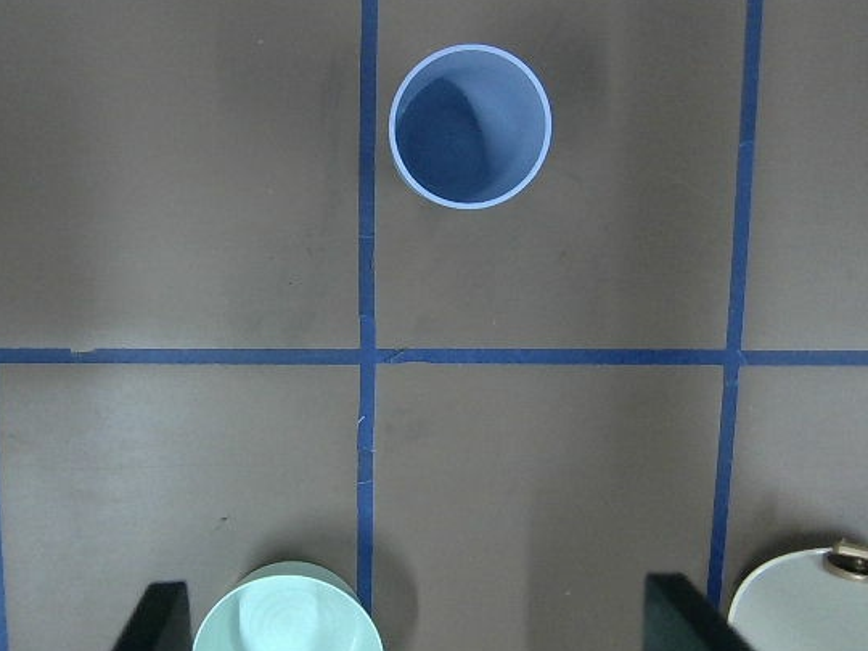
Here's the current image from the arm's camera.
My fingers vs the mint-green bowl at pixel <288, 643>: how far apart, left to right?
Left 61 mm
How far is it, along the gripper's heading, from the fingertips to the mint-green bowl at pixel <288, 643>?
327 mm
